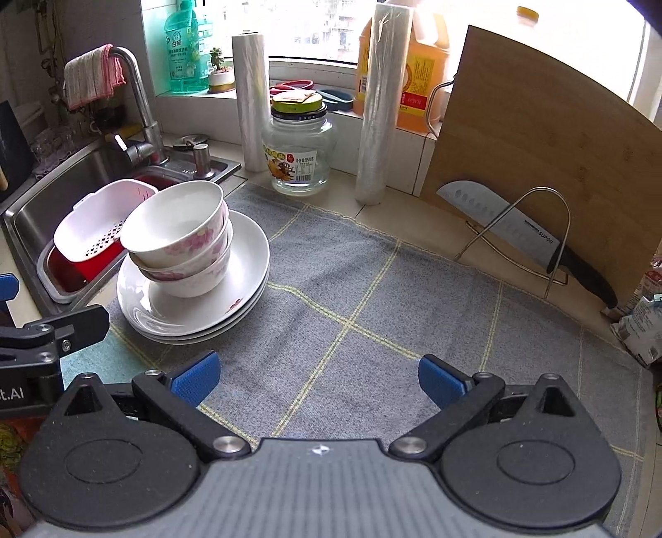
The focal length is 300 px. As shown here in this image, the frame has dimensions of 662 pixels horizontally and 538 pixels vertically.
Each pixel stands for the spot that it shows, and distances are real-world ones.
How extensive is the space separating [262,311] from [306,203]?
20.0 cm

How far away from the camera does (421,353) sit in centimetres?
30.5

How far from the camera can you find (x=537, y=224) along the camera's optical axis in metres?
0.304

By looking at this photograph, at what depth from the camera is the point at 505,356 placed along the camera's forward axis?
0.299 metres

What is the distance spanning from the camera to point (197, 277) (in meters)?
0.274

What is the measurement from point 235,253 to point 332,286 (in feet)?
0.394

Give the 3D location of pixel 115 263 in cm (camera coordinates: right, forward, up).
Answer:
(-29.1, 36.8, 2.9)

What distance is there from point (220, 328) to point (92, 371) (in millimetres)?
179

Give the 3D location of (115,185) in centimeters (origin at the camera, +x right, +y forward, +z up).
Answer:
(-41.4, 50.0, 19.9)

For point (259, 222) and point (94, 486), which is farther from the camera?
point (259, 222)

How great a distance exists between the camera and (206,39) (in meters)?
0.495

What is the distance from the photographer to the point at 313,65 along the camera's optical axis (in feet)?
1.662

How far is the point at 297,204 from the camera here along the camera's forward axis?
45.3cm

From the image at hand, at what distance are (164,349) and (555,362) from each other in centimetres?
45.8

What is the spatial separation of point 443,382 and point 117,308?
36.9 cm

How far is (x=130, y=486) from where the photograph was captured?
35 mm

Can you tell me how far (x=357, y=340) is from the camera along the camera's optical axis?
315 mm

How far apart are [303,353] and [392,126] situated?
306 mm

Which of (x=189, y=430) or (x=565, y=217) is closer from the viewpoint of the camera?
(x=189, y=430)

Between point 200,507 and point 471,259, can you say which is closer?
point 200,507

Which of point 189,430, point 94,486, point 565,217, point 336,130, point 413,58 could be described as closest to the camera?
point 94,486

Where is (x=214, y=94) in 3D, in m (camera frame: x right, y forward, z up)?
(-0.231, 0.549, 0.413)

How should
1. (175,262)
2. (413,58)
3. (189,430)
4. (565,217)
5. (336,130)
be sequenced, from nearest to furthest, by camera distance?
1. (189,430)
2. (175,262)
3. (565,217)
4. (413,58)
5. (336,130)
